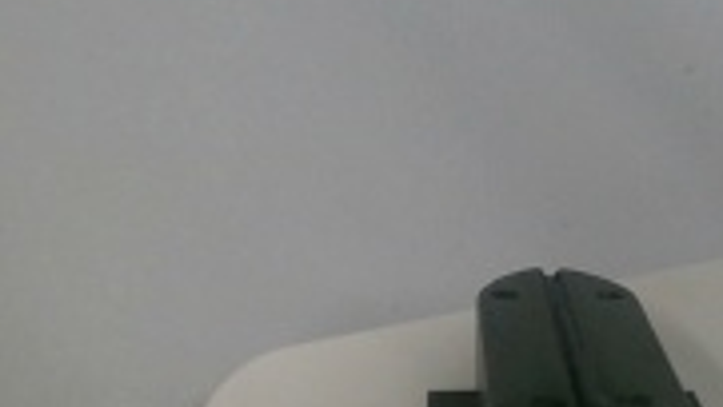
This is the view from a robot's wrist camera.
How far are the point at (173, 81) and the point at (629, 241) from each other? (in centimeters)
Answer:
8.8 centimeters
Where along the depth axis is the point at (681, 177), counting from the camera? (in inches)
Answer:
5.9 inches
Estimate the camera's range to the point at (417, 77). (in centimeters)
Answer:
16.2 centimeters
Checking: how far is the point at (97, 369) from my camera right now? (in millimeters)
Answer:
150 millimeters
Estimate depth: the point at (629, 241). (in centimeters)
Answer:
14.7 centimeters
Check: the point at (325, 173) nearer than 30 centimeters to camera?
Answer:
Yes
